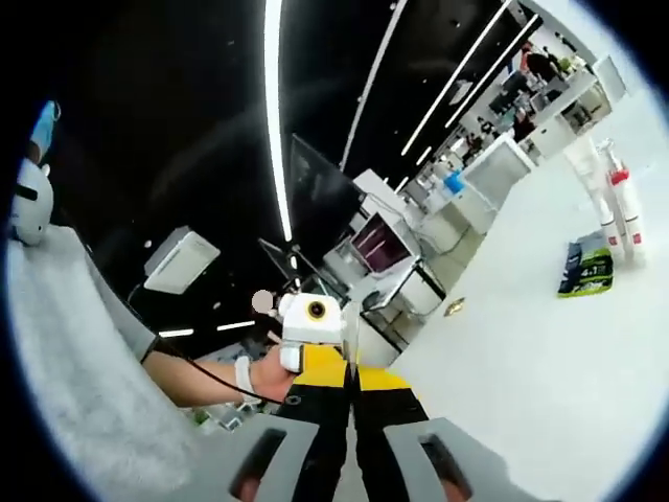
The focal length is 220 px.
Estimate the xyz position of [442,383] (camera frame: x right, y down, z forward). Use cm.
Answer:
(17.6, 22.8, 34.3)

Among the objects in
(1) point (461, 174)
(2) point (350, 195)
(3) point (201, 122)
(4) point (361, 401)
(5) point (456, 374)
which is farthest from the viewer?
(3) point (201, 122)

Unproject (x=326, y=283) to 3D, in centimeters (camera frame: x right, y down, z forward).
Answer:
(-16.5, 16.7, 165.4)

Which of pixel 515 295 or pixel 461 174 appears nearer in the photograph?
pixel 515 295

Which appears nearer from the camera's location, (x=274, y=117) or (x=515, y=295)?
(x=515, y=295)

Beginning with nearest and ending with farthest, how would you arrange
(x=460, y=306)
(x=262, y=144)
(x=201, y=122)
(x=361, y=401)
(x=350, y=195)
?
(x=361, y=401), (x=460, y=306), (x=350, y=195), (x=201, y=122), (x=262, y=144)

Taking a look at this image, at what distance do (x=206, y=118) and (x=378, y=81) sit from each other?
2.52 meters

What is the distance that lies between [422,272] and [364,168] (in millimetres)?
4392

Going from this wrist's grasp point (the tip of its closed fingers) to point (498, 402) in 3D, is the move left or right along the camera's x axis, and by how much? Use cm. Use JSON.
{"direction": "right", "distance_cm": 19.4}

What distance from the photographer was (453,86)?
3.54 meters

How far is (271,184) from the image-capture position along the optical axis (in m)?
2.96

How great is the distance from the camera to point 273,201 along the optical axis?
130.74 inches

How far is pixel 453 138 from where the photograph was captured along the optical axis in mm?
4652

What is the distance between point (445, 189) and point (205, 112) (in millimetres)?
3162

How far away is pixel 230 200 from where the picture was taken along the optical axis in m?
2.58

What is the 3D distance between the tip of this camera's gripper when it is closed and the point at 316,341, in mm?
132

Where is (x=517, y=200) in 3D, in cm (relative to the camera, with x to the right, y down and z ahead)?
(70.2, -25.5, 69.5)

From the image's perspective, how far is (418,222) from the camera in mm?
3825

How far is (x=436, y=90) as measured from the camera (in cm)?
344.5

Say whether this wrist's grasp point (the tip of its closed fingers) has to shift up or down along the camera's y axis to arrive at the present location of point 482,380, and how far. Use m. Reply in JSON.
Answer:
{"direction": "down", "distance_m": 0.133}

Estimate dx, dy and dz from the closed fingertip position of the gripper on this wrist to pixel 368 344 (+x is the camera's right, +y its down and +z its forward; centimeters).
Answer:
(16.2, 67.0, 171.0)

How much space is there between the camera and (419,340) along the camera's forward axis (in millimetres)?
568

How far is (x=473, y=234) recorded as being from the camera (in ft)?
10.44

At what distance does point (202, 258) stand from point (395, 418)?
3.16 m

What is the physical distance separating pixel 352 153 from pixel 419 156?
2.17 meters

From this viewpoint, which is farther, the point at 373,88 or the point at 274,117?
the point at 373,88

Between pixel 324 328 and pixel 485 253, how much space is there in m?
0.63
